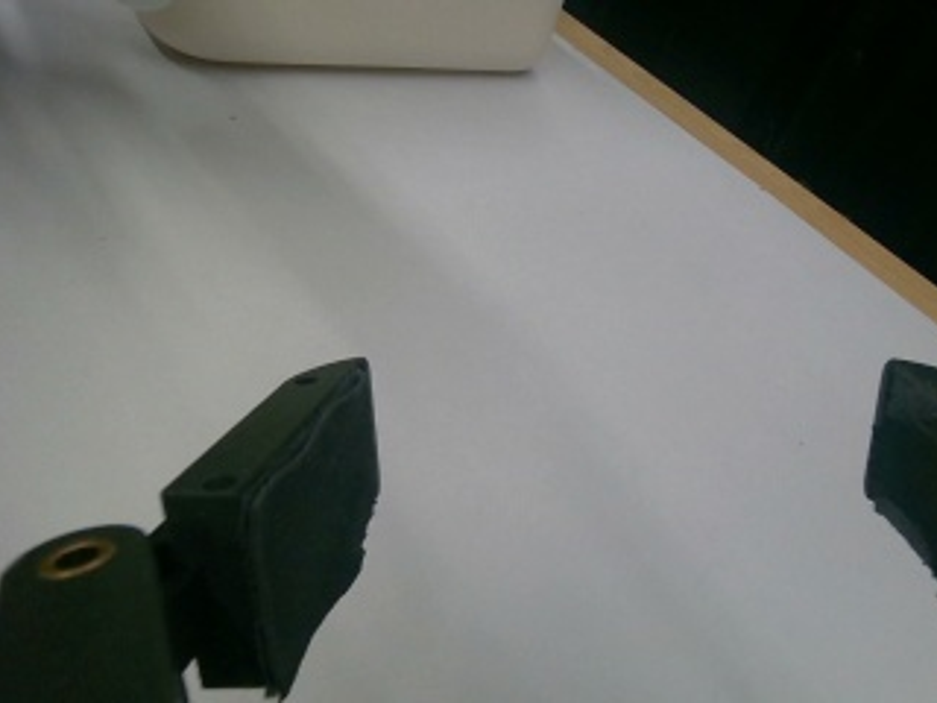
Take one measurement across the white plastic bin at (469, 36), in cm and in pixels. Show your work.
Physical size ~ 22.4 cm
Edges: (153, 35), (549, 35)
Apparent size = 549 - 153 = 396 px
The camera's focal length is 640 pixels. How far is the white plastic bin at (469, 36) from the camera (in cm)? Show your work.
Distance = focal length * physical size / apparent size = 640 * 22.4 / 396 = 36.2 cm
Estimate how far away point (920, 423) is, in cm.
8.4
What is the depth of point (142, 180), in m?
0.25
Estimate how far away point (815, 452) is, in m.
0.27
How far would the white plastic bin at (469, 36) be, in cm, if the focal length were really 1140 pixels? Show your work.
Distance = focal length * physical size / apparent size = 1140 * 22.4 / 396 = 64.5 cm
